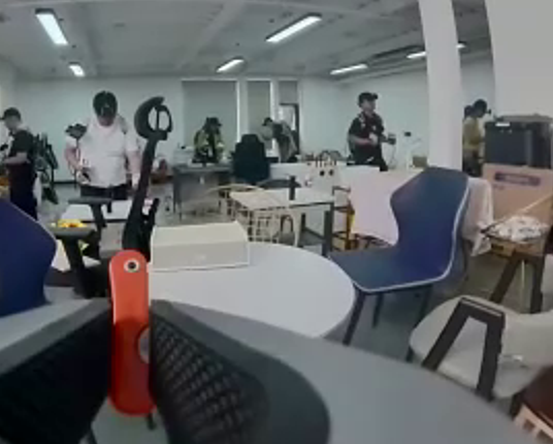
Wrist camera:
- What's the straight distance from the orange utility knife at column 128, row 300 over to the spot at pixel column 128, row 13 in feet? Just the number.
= 14.2
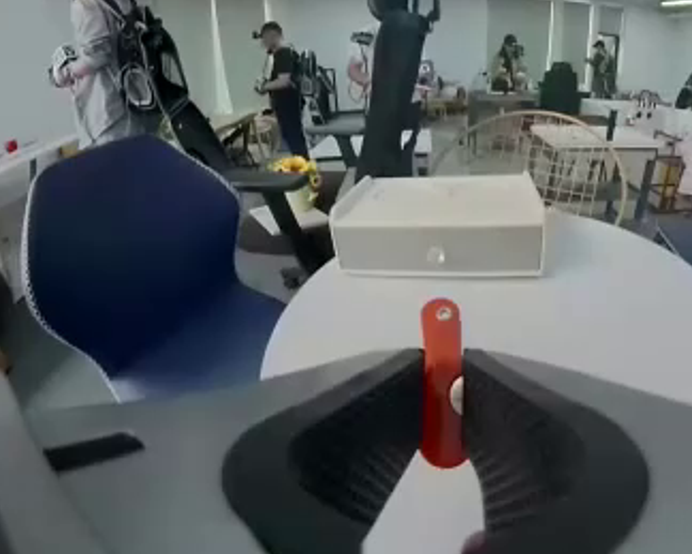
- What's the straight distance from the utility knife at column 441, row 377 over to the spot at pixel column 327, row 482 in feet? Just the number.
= 0.2
